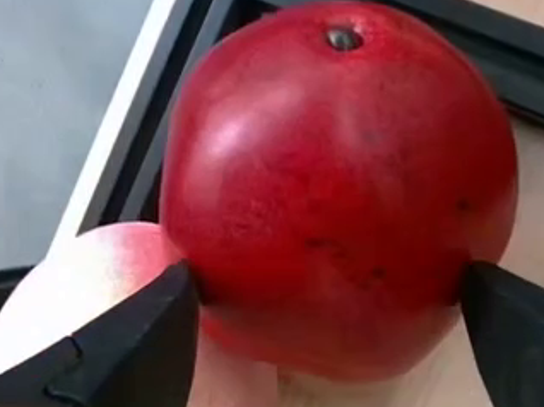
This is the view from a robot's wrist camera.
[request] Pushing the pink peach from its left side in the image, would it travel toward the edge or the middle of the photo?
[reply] The middle
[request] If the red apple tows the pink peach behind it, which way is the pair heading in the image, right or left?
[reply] Right
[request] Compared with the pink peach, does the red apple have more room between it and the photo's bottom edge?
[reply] Yes
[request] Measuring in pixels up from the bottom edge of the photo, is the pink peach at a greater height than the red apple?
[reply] No
